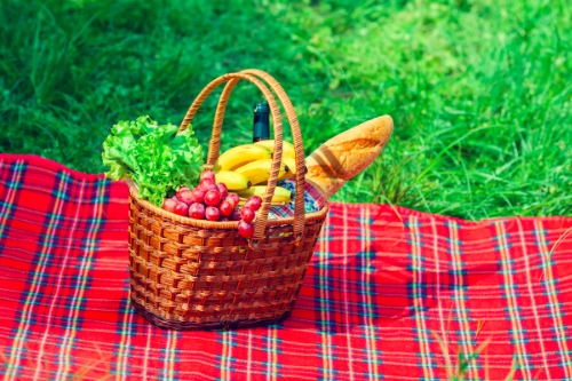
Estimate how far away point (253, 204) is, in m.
2.674
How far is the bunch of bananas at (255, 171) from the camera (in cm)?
293.9
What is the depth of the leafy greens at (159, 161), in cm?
275.4
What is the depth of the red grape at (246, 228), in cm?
264.6
